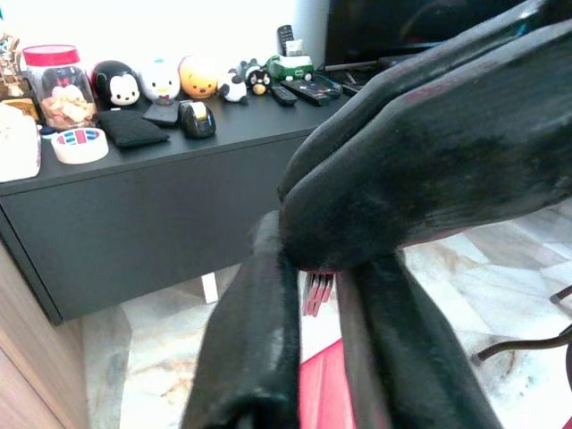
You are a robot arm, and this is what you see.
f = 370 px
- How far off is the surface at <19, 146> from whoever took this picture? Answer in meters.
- 0.592 meters or so.
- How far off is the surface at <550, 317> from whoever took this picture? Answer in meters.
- 1.093 meters or so.
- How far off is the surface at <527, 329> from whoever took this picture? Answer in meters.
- 1.053 meters or so.
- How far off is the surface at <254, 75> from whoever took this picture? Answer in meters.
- 1.015 meters or so.
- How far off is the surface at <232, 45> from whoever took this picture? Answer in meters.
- 1.054 meters or so.
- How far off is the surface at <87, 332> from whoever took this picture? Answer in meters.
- 1.013 meters or so.
